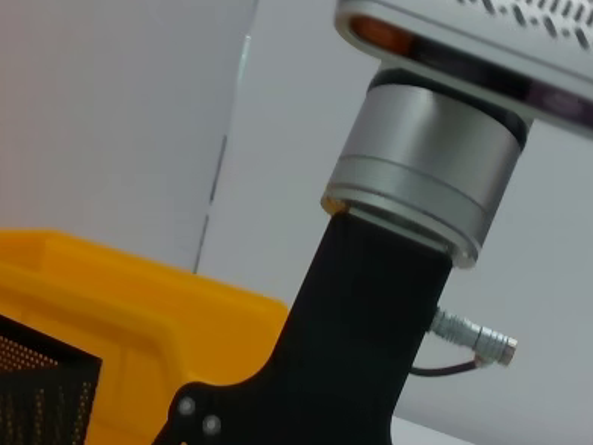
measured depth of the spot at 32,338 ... 40 centimetres
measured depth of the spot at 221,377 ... 56 centimetres
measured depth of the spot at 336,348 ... 27 centimetres
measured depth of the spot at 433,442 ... 77 centimetres
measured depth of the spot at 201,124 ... 87 centimetres
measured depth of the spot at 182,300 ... 57 centimetres
